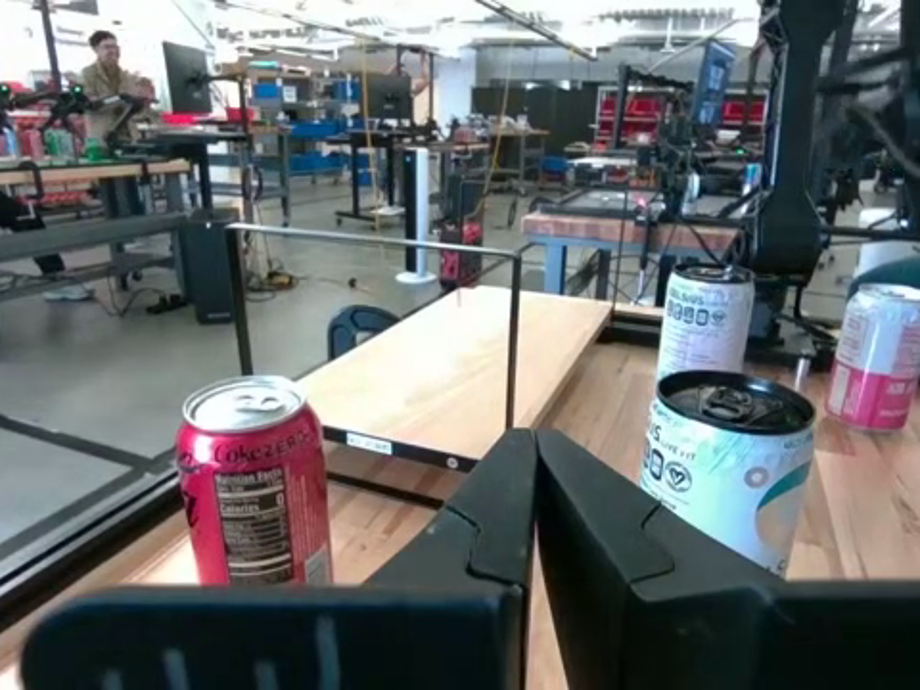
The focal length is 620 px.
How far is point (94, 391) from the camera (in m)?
2.60
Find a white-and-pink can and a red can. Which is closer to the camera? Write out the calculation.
White-and-pink can: pixel (890, 309), depth ≈ 51.6 cm
Red can: pixel (252, 460), depth ≈ 26.4 cm
Comparison: 26.4 < 51.6
Closer to the camera: red can
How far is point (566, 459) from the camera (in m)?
0.09
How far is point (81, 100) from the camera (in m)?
3.03
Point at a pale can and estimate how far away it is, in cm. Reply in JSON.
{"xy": [729, 434], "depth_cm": 20.5}
